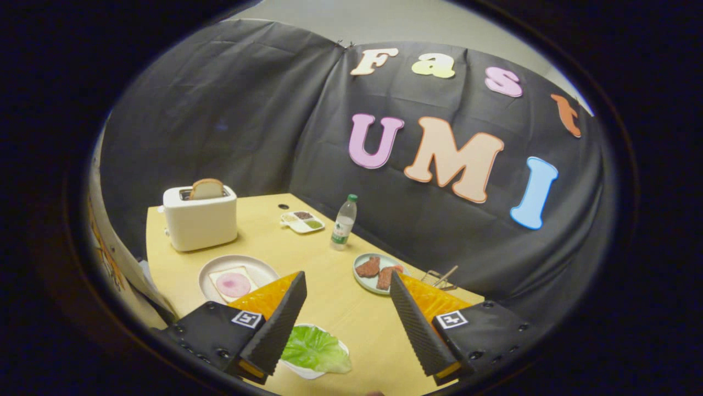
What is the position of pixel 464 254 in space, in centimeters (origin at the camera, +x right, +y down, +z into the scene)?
(43.7, 22.7, 60.5)

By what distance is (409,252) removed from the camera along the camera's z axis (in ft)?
2.474

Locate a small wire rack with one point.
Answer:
(439,277)

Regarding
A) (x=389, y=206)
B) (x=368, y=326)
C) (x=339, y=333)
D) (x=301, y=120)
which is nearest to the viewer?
(x=339, y=333)

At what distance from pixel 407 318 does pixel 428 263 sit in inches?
28.04

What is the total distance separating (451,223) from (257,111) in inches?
45.46

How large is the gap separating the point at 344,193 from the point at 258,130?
0.656 metres

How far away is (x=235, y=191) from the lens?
885mm

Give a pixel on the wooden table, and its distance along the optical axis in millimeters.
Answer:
(335,308), 369 millimeters

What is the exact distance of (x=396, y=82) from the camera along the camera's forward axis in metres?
0.662

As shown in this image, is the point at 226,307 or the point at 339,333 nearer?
the point at 226,307

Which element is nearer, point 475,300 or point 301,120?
point 475,300

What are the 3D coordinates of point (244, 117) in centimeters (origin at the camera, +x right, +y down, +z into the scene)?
(-61.1, -54.5, 73.2)

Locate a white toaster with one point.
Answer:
(200,220)

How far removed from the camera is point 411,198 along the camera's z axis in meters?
0.719

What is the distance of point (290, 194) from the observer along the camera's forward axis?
1.030 metres

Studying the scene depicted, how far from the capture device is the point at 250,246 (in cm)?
48.2

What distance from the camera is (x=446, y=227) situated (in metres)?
0.645

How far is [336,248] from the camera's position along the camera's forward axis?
2.066 ft

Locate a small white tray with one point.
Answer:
[307, 371]

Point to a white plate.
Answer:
(206, 283)

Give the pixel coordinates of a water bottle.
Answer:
(343, 222)

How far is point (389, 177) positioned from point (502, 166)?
0.483 metres
